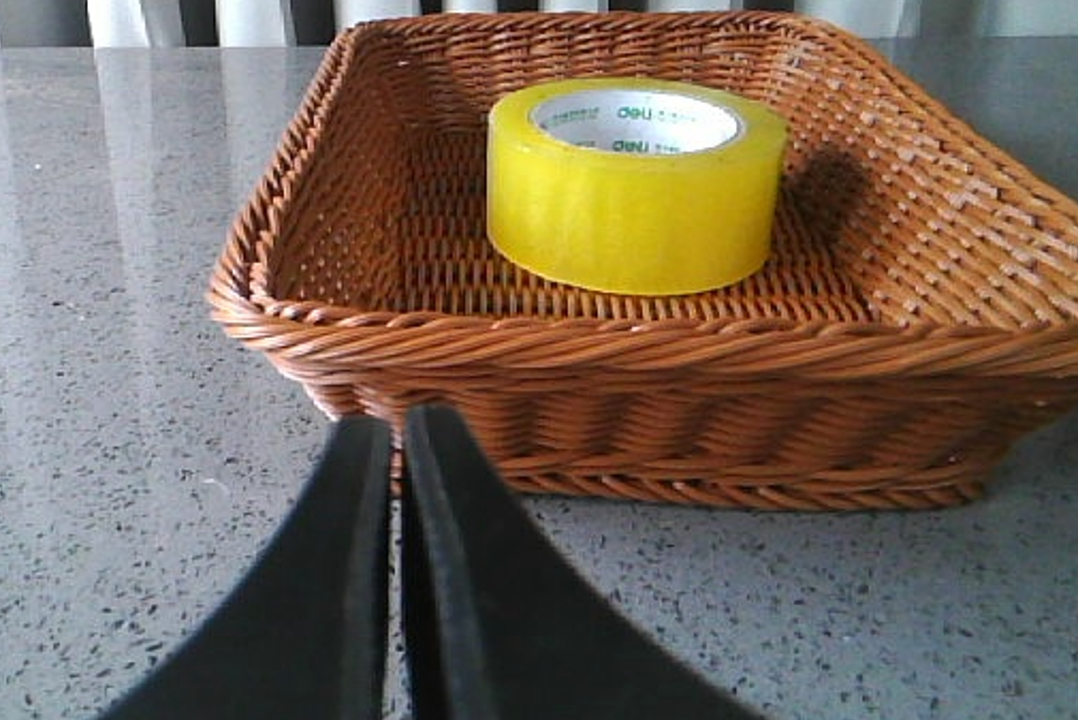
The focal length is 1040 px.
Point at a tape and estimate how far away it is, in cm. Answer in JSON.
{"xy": [628, 184], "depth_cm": 36.5}
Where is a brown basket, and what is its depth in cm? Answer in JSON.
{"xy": [842, 389], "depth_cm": 24.2}
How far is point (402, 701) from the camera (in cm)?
22.4
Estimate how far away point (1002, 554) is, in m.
0.269
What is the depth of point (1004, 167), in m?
0.339
